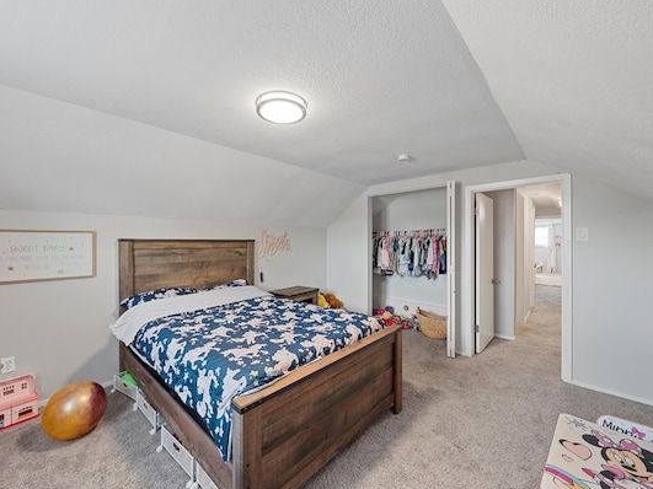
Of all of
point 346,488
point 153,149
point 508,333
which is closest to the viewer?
point 346,488

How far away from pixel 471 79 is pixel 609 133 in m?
0.70

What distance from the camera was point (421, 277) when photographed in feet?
15.7

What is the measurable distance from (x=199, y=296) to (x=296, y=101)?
205 cm

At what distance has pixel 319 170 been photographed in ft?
11.4

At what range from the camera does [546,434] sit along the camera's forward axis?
2143 mm

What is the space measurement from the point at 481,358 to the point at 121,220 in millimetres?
4064

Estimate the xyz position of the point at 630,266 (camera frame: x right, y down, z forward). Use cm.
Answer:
(256, 18, 266)

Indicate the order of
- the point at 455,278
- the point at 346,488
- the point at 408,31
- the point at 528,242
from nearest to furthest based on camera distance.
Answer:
the point at 408,31 < the point at 346,488 < the point at 455,278 < the point at 528,242

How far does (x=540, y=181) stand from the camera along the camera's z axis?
305 centimetres

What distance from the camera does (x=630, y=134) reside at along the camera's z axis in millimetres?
1417

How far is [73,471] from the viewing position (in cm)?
166

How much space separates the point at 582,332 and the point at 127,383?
4.06 metres

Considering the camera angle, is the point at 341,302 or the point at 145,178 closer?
the point at 145,178

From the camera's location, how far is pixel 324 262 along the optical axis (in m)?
4.99

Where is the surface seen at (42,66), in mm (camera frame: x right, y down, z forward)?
(-1381, -861, 1373)

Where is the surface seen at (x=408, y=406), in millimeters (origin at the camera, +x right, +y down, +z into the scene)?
(660, 1319, 2474)

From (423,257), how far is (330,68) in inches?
138

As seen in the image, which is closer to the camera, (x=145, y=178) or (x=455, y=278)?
(x=145, y=178)

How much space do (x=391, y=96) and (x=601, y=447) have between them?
1.90 meters

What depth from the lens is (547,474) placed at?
44.2 inches

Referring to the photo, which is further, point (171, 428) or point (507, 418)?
point (507, 418)

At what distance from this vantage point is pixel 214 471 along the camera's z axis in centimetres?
145
